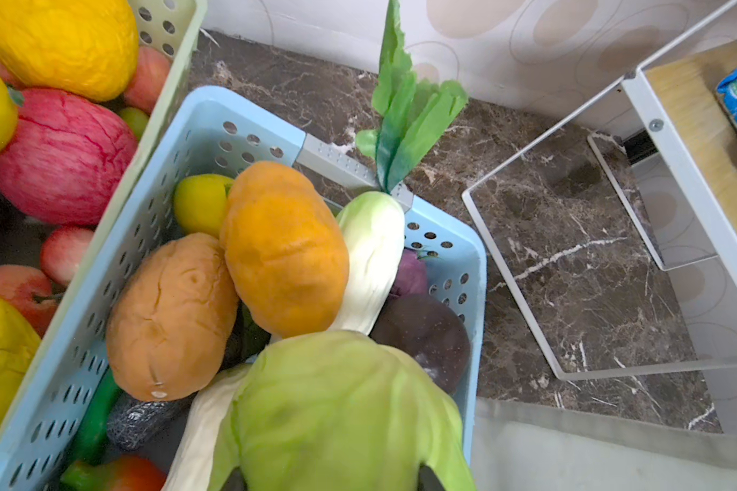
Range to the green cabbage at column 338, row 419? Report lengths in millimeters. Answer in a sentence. The green cabbage at column 338, row 419 sits 85 mm from the camera.
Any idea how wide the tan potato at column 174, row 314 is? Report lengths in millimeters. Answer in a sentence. The tan potato at column 174, row 314 is roughly 52 mm across.
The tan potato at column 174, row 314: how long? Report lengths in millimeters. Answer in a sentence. The longest measurement of the tan potato at column 174, row 314 is around 83 mm.
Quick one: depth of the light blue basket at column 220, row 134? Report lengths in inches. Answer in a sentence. In camera coordinates, the light blue basket at column 220, row 134 has a depth of 8.6 in.
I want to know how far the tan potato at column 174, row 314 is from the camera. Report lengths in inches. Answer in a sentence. The z-distance from the camera to the tan potato at column 174, row 314 is 6.3 in.
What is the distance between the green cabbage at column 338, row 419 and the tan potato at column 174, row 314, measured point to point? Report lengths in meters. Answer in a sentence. Measured in 3D, the distance from the green cabbage at column 338, row 419 to the tan potato at column 174, row 314 is 0.104 m.
